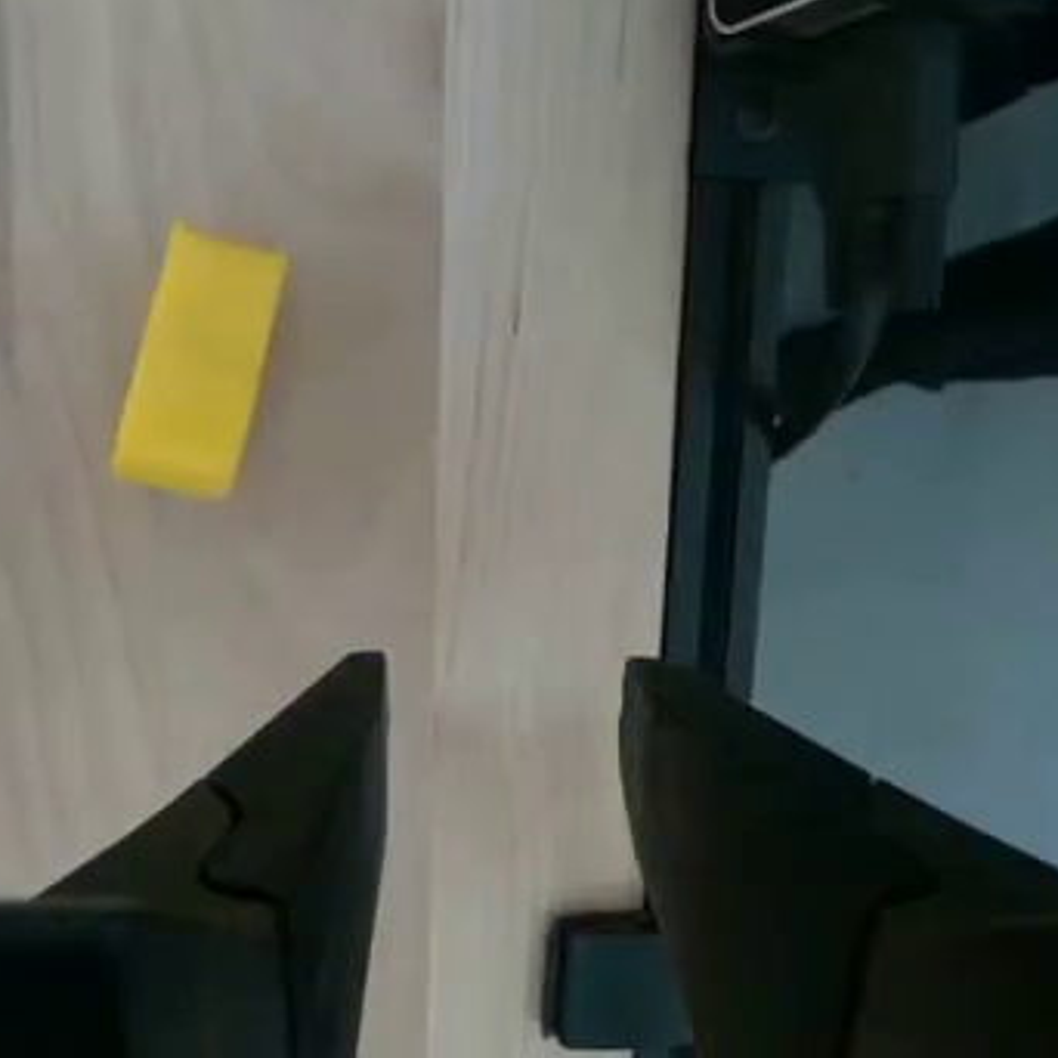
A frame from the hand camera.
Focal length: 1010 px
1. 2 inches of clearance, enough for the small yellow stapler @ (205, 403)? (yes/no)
Yes
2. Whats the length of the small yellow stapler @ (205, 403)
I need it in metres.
0.037 metres
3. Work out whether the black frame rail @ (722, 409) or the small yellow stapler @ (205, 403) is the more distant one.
The black frame rail
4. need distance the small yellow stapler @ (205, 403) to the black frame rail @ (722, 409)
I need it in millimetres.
95 millimetres
